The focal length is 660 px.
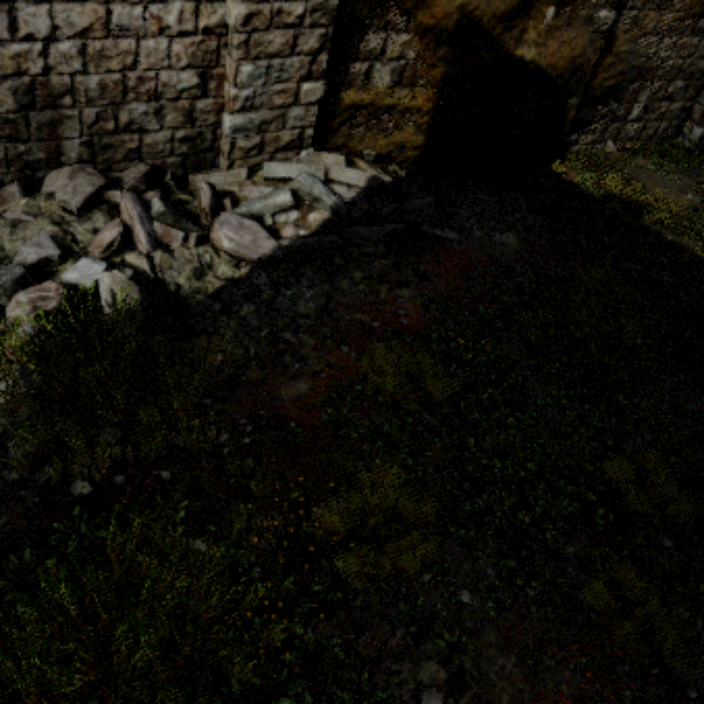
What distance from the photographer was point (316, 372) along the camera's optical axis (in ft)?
23.0

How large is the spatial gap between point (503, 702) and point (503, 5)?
8425 millimetres

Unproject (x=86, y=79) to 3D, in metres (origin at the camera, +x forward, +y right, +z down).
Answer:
(7.25, -3.13, -3.21)

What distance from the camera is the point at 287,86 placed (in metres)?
8.23

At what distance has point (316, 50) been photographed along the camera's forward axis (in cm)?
801

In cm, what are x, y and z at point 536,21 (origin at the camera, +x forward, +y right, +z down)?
(935, 272, -492)

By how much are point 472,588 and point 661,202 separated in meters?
8.14

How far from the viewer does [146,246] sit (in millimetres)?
7501

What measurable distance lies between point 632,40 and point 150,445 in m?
10.1

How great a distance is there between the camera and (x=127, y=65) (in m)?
7.34

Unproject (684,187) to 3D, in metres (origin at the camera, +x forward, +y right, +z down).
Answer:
(11.76, 5.85, -2.99)

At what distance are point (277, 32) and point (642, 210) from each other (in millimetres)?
6627

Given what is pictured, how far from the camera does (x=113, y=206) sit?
7.83 metres

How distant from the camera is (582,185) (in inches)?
440

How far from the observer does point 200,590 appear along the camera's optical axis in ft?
16.2

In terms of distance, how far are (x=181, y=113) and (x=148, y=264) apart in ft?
7.06

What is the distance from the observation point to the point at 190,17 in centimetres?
723

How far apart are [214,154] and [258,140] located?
65 cm
